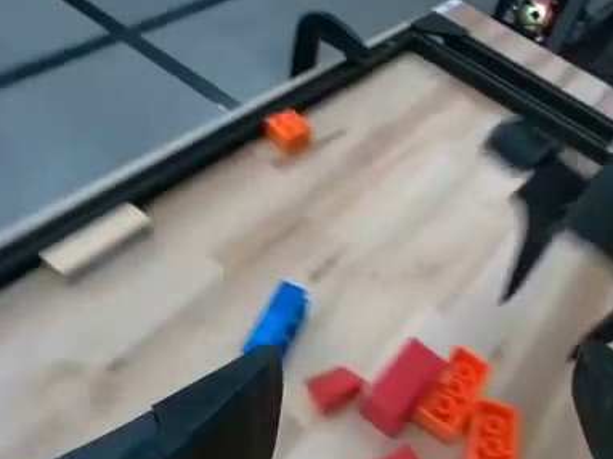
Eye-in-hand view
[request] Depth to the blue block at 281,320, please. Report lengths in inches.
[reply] The depth is 14.2in.
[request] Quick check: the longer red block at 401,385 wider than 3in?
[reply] no
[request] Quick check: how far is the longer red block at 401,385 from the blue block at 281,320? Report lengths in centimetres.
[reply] Around 9.4cm, point to point.
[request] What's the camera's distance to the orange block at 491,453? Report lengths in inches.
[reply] It's about 13.8in away.
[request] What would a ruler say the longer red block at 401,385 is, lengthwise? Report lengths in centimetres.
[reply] 6.6cm end to end.
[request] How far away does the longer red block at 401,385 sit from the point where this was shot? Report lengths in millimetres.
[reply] Roughly 356mm.
